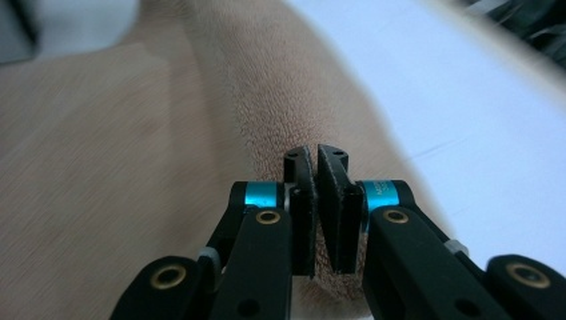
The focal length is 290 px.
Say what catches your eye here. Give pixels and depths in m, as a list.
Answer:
- towel (135, 134): 0.279 m

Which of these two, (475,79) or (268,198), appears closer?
(268,198)

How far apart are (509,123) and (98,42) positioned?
0.492 metres

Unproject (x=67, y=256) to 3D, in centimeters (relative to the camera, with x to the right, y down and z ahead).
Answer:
(-16.1, 7.3, 21.6)

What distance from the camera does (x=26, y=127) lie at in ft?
0.925

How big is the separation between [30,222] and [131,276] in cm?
10.0

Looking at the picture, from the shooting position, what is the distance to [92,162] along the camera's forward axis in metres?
0.264

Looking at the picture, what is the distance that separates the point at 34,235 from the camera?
0.223 meters

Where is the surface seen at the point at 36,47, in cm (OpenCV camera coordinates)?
(-28.9, -13.3, 33.9)

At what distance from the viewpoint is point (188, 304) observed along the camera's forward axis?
0.049m

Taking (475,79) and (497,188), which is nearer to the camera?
(497,188)

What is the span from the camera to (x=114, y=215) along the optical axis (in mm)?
236

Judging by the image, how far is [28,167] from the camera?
10.14 inches

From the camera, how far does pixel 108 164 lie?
0.263 metres

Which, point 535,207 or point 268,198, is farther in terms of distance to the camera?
point 535,207

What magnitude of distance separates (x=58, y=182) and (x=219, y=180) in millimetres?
140

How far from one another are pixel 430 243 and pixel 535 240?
263 mm

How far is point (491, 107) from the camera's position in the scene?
334 mm
